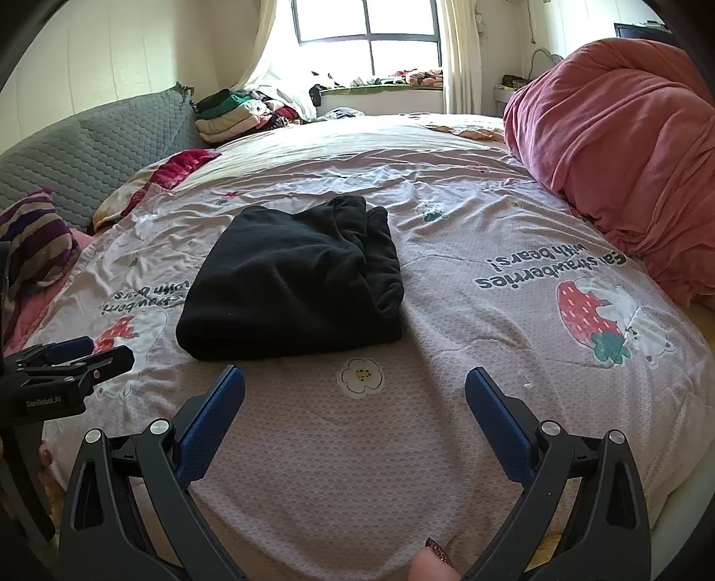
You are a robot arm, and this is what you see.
(1) What's the extra depth of the point at (130, 203) beyond the point at (540, 128) in millimetres? Just the number.
Solution: 331
(2) Give me the depth of the point at (208, 216). In millimetres, please. Just the number.
Solution: 519
(3) From this vantage point, how far off is the point at (320, 199) in millimetres? Just the number.
Solution: 483
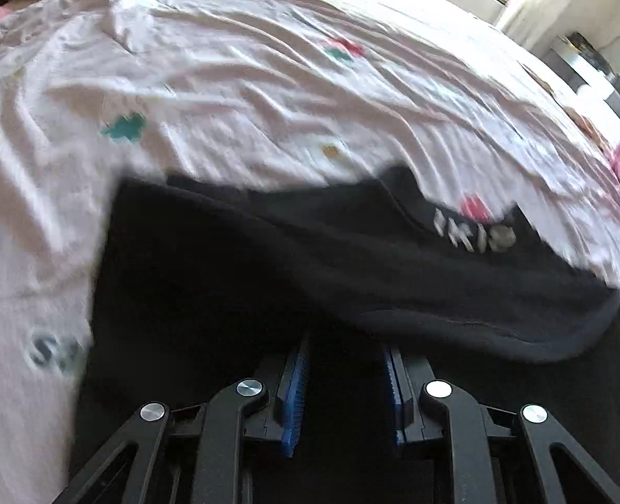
(4) What's the extra depth of the point at (460, 176) beyond the point at (162, 363) in millimetres? Just the number.
Solution: 153
(5) Give me the depth of the point at (252, 257). In millimetres, please. Just the number.
Solution: 122
(6) From this vantage point, how far off is the point at (127, 133) in millimetres? Just the number.
Solution: 180
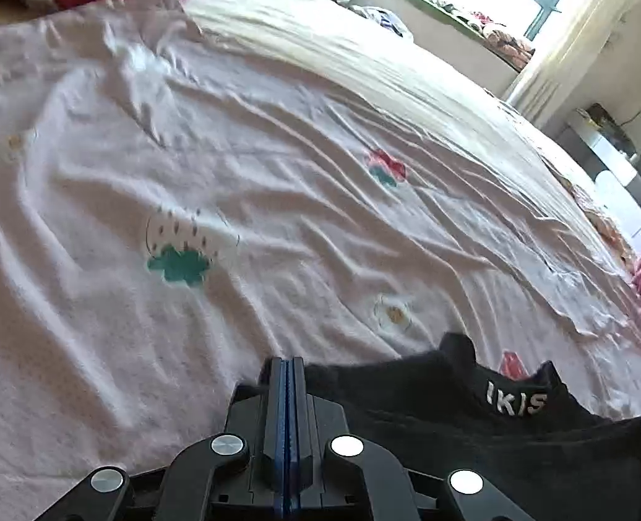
(7) What's the extra depth of the point at (182, 236) beyond the point at (55, 293) in millimetres? Just the number.
Solution: 59
(8) Give me the depth of the point at (259, 294). In millimetres, please. Just the number.
Solution: 220
(9) From this vantage point, how far off is the point at (176, 305) in millimetres? Just the number.
Solution: 194
